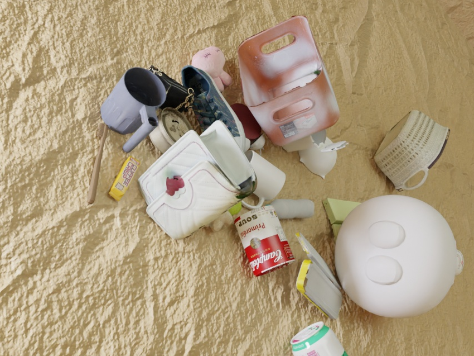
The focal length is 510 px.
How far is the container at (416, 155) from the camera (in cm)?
150.2
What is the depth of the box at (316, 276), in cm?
104.5
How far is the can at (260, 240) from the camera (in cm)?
100.7
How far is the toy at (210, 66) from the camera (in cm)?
117.7
